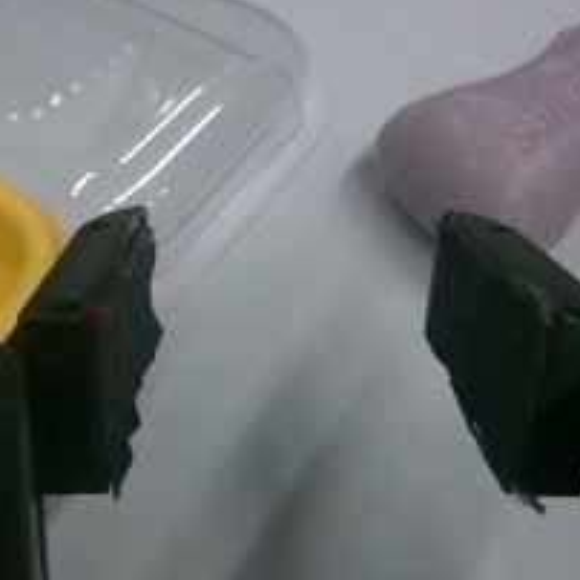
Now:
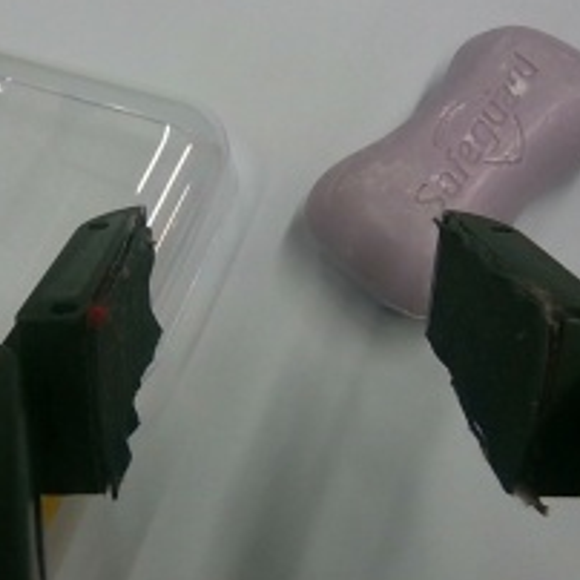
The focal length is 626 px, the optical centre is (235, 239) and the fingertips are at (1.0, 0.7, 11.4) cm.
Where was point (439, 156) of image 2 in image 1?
[536, 100]
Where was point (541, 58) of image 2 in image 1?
out of view
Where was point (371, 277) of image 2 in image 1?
[441, 205]
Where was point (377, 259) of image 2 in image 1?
[451, 186]
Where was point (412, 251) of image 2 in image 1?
[492, 180]
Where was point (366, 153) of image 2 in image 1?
[459, 87]
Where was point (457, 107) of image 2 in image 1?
[560, 64]
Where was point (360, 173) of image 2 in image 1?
[449, 100]
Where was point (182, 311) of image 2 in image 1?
[215, 225]
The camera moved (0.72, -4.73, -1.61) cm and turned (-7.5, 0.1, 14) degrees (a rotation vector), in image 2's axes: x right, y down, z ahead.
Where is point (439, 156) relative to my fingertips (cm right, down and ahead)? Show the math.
Match in image 1: (536, 100)
Lens distortion: small
With the camera's turn undone = (536, 100) rotated by (7.5, -0.1, -14) degrees = (494, -61)
Shift in y = -61 - 156 = -217 px
Pixels from centre = -61 - 239 = -300 px
Depth = (focal length * move down - pixels from centre * move ahead) / shift = (626 * (-4.73) - (-300) * (-1.61)) / (-217) = (-2960.98 - 483) / (-217) = -3443.98 / (-217) = 15.9 cm
Right of the camera = (x - centre x) * depth / focal length = (439 - 235) * 15.9 / 626 = 5.2 cm
Down from the camera = (y - centre y) * depth / focal length = (156 - 239) * 15.9 / 626 = -2.1 cm
From the fingertips = (right, down, depth) - fingertips = (5.2, -2.1, 15.9) - (1.0, 0.7, 11.4) = (4.2, -2.8, 4.5) cm
Would the fingertips close on that exact spot? no
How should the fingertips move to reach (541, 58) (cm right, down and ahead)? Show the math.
Match in image 1: out of view, so can't triangulate
Depth ≈ 16.6 cm
Right of the camera = (x - centre x) * depth / focal length = (541 - 235) * 16.6 / 626 = 8.1 cm
Down from the camera = (y - centre y) * depth / focal length = (58 - 239) * 16.6 / 626 = -4.8 cm
From the fingertips = (right, down, depth) - fingertips = (8.1, -4.8, 16.6) - (1.0, 0.7, 11.4) = (7.1, -5.5, 5.2) cm
Would the fingertips close on that exact spot? no
